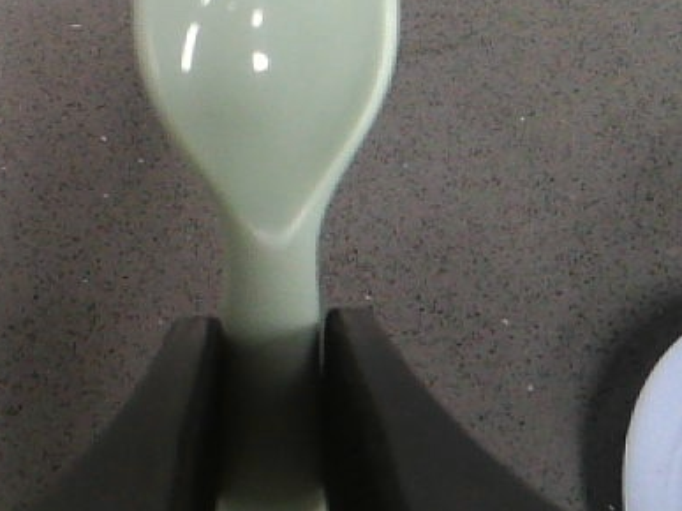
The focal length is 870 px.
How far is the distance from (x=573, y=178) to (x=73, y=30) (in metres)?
0.297

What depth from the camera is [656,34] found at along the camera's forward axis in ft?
1.787

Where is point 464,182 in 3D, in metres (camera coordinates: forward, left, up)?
(0.480, -0.067, 0.040)

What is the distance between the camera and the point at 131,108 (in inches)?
18.59

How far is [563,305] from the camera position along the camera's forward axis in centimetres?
45.3

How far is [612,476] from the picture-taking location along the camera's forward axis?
0.416 meters

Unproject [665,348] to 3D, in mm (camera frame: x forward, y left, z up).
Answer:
(449, -157, -44)

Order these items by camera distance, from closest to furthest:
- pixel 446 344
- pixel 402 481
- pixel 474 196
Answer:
1. pixel 402 481
2. pixel 446 344
3. pixel 474 196

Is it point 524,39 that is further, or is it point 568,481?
point 524,39

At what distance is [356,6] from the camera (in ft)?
0.366

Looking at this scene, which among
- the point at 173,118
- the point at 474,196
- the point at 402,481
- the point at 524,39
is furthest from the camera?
the point at 524,39

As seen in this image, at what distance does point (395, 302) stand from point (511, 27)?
202mm

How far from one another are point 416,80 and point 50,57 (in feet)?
0.699

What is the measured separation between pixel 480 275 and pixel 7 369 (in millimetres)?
234

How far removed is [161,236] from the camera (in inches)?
17.33

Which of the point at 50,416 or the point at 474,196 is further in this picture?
the point at 474,196

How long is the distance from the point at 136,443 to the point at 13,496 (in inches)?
12.88

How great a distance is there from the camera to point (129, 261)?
43.2 centimetres

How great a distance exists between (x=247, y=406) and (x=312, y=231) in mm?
23

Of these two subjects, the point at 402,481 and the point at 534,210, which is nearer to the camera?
the point at 402,481

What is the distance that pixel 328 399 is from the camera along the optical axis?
4.26 inches

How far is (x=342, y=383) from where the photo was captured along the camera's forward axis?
3.99 inches

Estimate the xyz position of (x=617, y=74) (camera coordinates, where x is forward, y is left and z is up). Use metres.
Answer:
(0.527, -0.164, 0.108)
